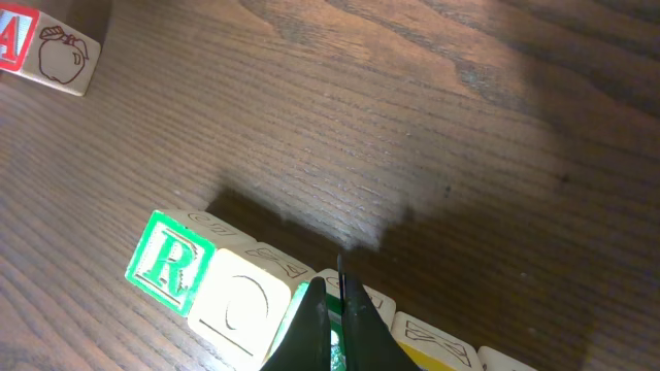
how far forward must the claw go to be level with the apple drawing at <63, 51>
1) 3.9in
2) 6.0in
1

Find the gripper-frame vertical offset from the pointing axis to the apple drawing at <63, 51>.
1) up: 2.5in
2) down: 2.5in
1

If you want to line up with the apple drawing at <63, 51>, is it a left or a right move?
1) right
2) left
2

